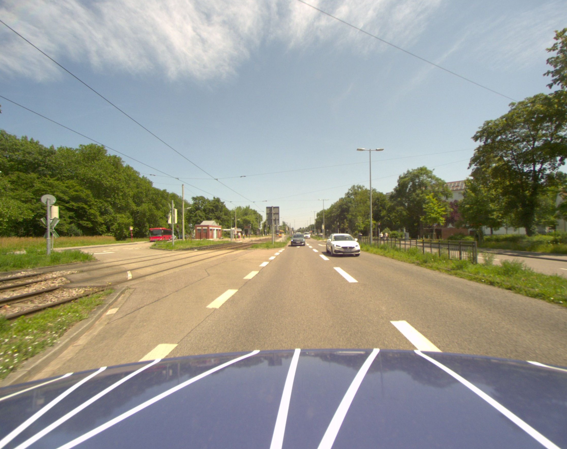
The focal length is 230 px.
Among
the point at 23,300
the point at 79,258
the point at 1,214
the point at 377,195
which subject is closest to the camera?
the point at 23,300

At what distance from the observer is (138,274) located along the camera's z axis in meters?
9.38

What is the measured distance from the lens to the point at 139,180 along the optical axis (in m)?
74.9

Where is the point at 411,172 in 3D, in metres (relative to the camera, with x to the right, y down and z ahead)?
(24.22, -9.71, 42.54)

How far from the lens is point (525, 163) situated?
758 inches

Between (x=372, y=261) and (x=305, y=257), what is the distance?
4.14 meters

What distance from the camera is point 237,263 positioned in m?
12.1

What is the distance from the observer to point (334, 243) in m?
15.9

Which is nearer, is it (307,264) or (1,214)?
(307,264)

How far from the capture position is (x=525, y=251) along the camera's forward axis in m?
15.4

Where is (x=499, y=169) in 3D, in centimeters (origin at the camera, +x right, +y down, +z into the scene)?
(2173, -545, 2210)

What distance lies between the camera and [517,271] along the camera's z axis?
6259 millimetres

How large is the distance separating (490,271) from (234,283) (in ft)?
28.7

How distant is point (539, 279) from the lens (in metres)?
6.09

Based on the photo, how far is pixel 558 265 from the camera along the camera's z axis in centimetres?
1022

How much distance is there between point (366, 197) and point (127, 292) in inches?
2907

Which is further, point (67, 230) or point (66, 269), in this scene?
point (67, 230)

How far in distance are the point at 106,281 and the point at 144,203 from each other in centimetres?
7713

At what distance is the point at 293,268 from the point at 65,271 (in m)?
9.72

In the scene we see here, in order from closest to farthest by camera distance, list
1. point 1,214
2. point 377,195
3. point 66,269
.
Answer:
1. point 66,269
2. point 1,214
3. point 377,195

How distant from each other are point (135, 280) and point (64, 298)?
189 centimetres

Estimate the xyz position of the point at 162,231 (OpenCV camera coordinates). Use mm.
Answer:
(-26634, 1615, 53751)

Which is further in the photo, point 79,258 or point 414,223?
point 414,223
